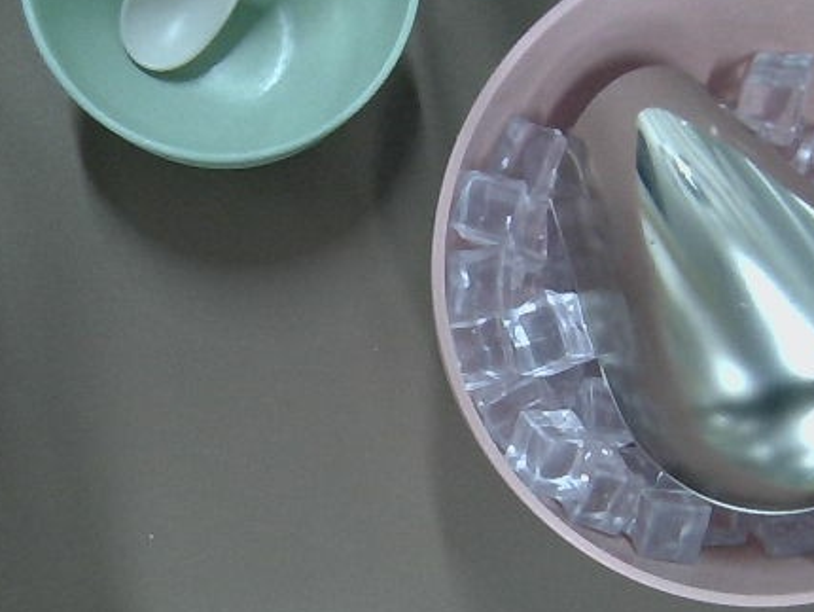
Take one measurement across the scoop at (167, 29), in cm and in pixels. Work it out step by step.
Real size ≈ 3.9 cm
Endpoints: (120, 29), (220, 29)
Apparent size = 220 - 120 = 100 px
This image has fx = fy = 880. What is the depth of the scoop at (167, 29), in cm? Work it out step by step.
Depth = focal length × real size / apparent size = 880 × 3.9 / 100 = 34.3 cm
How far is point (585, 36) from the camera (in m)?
0.278
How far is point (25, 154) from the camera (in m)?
0.347
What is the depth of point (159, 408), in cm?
34.8
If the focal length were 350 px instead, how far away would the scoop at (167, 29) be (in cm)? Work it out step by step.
Depth = focal length × real size / apparent size = 350 × 3.9 / 100 = 13.7 cm
